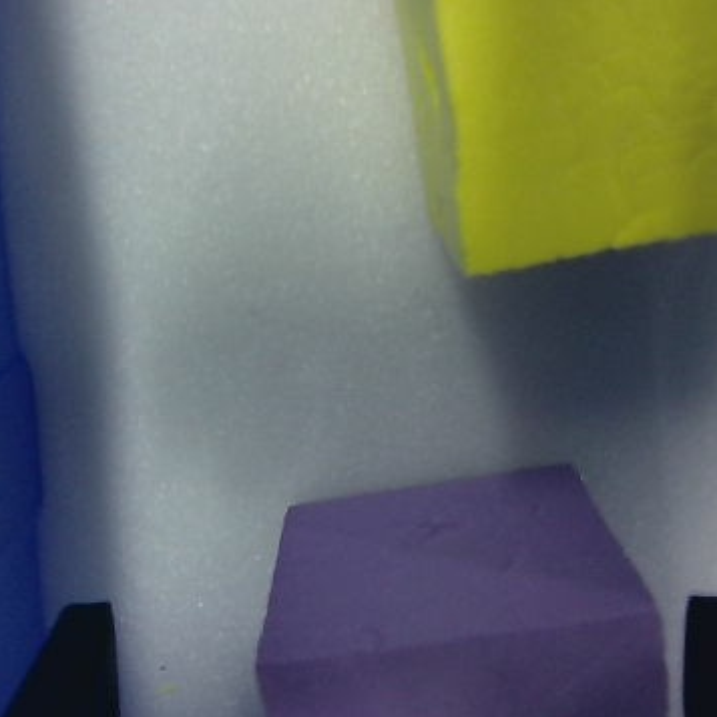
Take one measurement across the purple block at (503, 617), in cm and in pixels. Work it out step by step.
True span ≈ 5.9 cm
Opposite edges: (268, 617), (657, 617)
Span in pixels = 657 − 268 = 389 px
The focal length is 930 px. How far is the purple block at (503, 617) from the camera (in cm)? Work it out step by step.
Distance from the camera = focal length × true span ÷ span in pixels = 930 × 5.9 ÷ 389 = 14.1 cm
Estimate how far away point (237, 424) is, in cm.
19.1
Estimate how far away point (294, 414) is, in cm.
19.0
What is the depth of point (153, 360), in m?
0.19
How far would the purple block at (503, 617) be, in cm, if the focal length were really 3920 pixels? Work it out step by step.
Distance from the camera = focal length × true span ÷ span in pixels = 3920 × 5.9 ÷ 389 = 59.5 cm
